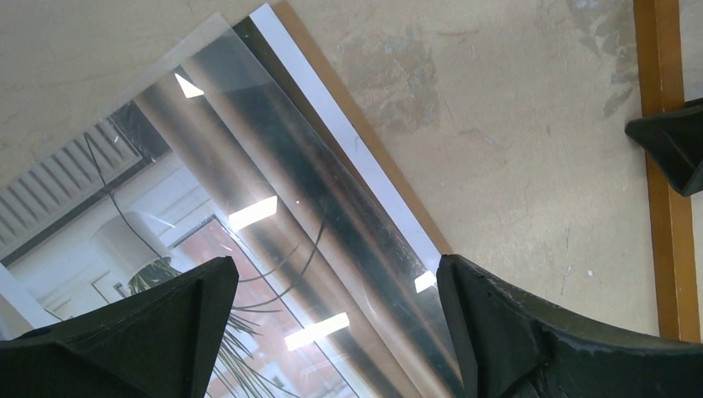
Question: distance from camera to the spot at pixel column 414, row 78, in centimeters?
Answer: 28.8

Question: Can you tell how far the spot at pixel column 366, row 264 is from the camera, in centimeters?
Answer: 29.8

Question: How far would I have to move to get from the spot at pixel column 366, row 264 to the spot at pixel column 81, row 183 in a straight line, in centimeters?
Answer: 23.1

Question: How far away from the viewer does the spot at pixel column 81, row 183 sit, in centimeters?
Answer: 27.1

Question: How far from the camera would you say the spot at pixel column 642, row 86 is, in centimeters?
Answer: 30.4

Question: Give me the range from the camera to the spot at pixel column 569, row 351. (Unit: centimeters)
Answer: 6.4

Question: Please report the distance between the lens and the spot at pixel column 150, row 130. (Unit: centimeters)
Answer: 27.0

